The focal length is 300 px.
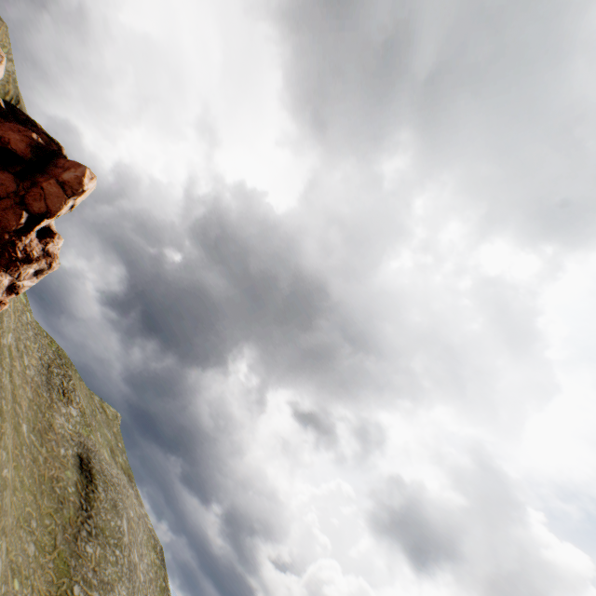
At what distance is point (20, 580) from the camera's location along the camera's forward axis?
53.6 feet

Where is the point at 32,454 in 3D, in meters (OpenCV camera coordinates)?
(-21.09, 12.45, 23.64)

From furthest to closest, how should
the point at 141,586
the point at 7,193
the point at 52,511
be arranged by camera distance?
1. the point at 141,586
2. the point at 52,511
3. the point at 7,193

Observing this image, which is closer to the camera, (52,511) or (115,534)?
(52,511)

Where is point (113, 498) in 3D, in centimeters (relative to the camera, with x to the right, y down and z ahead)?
(-1932, 2097, 3114)

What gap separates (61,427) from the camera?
3102 centimetres

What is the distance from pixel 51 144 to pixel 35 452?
24.1 meters

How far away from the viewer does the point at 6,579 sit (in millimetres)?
15023

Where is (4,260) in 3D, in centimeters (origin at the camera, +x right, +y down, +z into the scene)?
(-1789, -230, 1814)

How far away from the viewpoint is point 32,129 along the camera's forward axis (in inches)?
806

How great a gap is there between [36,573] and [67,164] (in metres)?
26.2

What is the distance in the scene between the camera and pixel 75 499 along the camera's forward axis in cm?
2631

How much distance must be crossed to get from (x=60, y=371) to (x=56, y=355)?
11.8 feet

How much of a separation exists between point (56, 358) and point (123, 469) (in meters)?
24.4

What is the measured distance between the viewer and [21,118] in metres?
20.7

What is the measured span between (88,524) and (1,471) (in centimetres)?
1444

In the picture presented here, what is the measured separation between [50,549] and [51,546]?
0.31 meters

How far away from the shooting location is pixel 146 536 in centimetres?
4019

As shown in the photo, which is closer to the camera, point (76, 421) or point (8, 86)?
point (8, 86)

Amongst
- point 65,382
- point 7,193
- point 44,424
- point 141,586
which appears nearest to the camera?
point 7,193

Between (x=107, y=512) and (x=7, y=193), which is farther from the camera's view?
(x=107, y=512)

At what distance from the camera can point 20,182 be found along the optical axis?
59.3 ft

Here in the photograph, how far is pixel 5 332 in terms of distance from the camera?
19.0 meters
